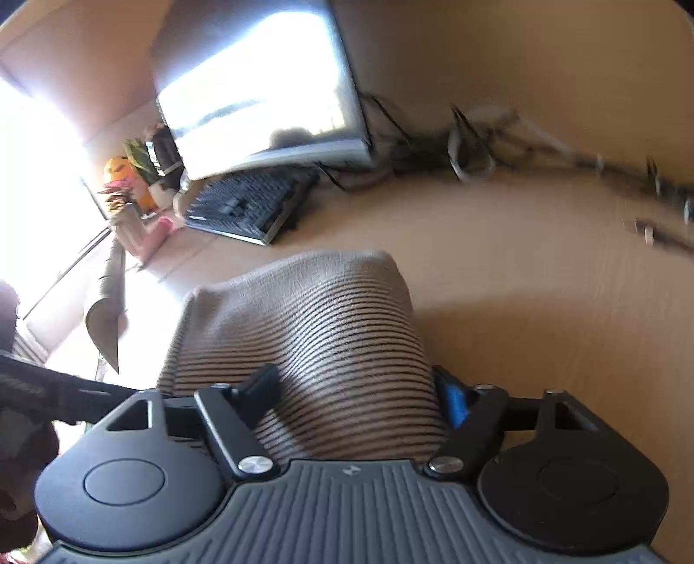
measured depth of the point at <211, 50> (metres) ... 0.362
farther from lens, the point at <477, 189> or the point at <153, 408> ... point at <477, 189>
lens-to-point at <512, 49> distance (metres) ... 0.251
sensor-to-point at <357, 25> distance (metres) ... 0.366
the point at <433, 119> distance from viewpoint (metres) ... 0.403
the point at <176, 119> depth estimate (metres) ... 0.629
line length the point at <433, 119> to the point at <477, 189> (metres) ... 0.148
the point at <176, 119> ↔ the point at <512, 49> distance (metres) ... 0.726
